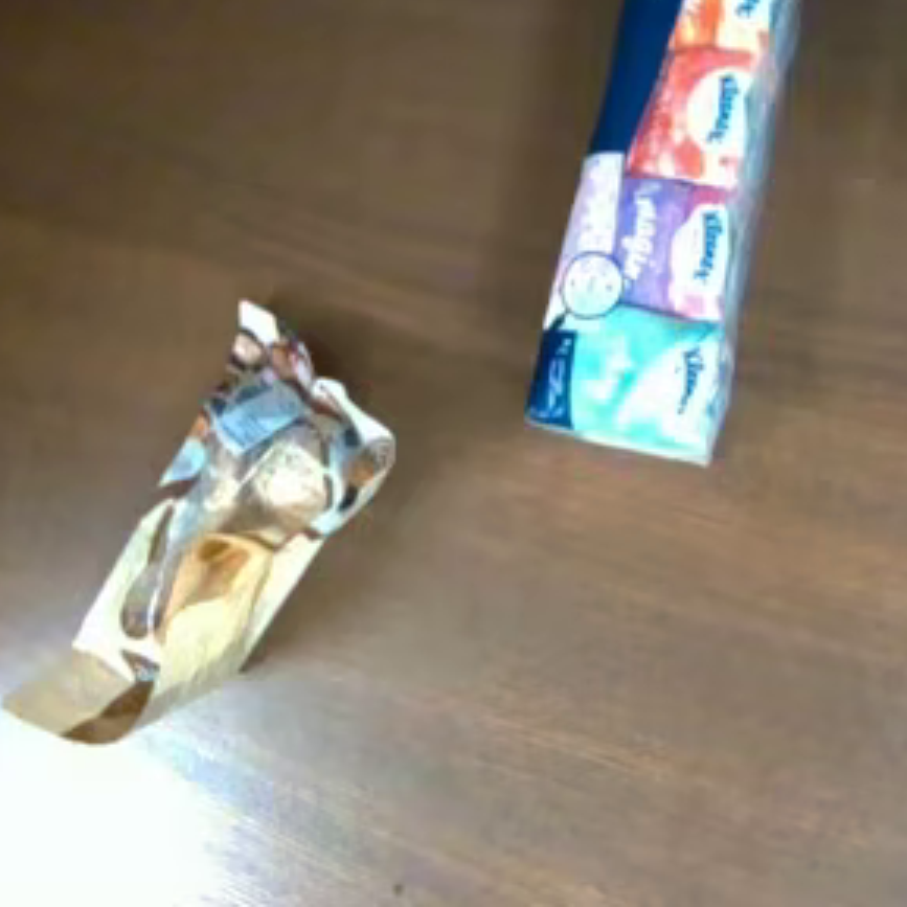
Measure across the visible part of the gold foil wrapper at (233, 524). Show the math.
Real size ≈ 17.7 cm
Edges: (104, 741), (319, 380)
Size in the image = sqrt((319 - 104)^2 + (741 - 380)^2) = 420 px
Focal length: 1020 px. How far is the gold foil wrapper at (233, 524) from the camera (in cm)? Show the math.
Distance from the camera = focal length * real size / size in the image = 1020 * 17.7 / 420 = 43.0 cm
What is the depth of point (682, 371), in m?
0.391
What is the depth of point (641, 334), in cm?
39.5
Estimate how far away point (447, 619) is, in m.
0.458
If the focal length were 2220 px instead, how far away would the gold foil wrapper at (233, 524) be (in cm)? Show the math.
Distance from the camera = focal length * real size / size in the image = 2220 * 17.7 / 420 = 93.6 cm
